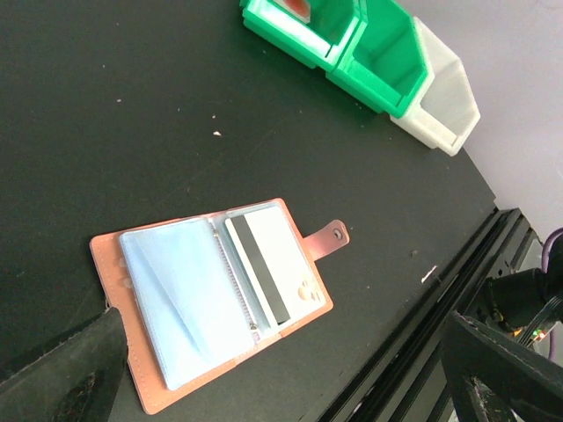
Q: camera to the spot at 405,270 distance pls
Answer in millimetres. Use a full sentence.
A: Relative to the camera, the spot at 405,270 sits at a depth of 370 mm.
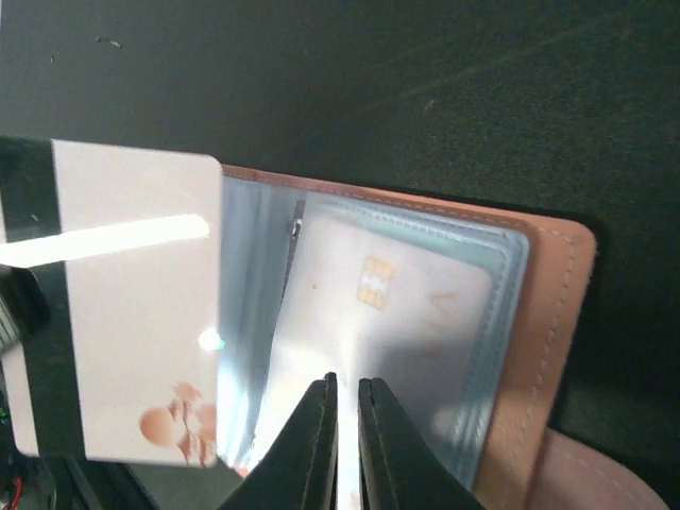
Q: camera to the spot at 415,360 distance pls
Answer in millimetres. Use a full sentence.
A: Relative to the camera, the spot at 415,360 sits at a depth of 93 mm.
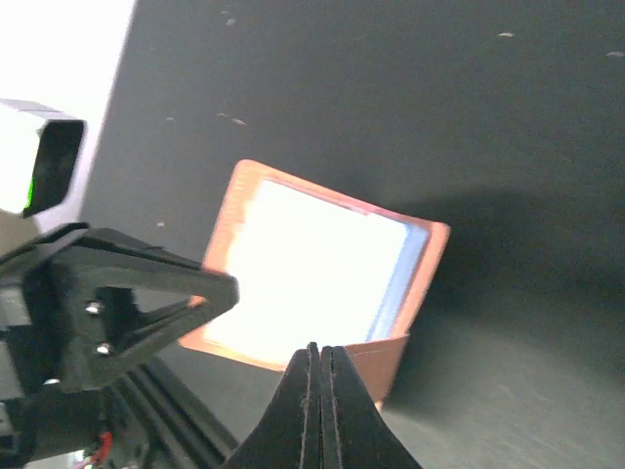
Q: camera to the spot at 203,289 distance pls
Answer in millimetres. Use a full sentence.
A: Relative to the camera, the spot at 203,289 sits at a depth of 188 mm.
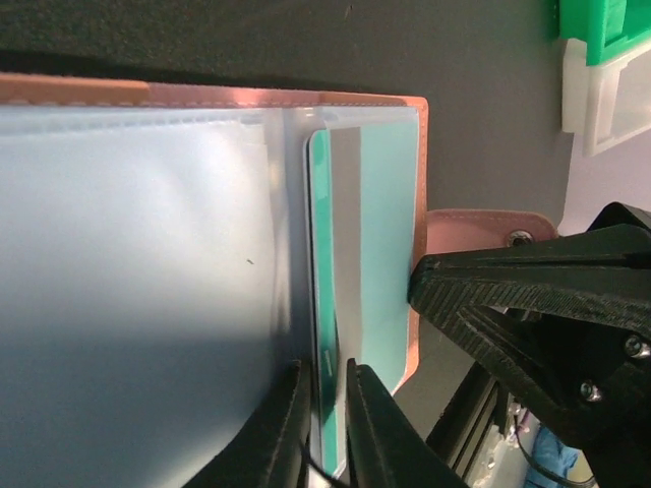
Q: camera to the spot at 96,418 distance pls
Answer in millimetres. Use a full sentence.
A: Relative to the camera, the spot at 96,418 sits at a depth of 61 mm.
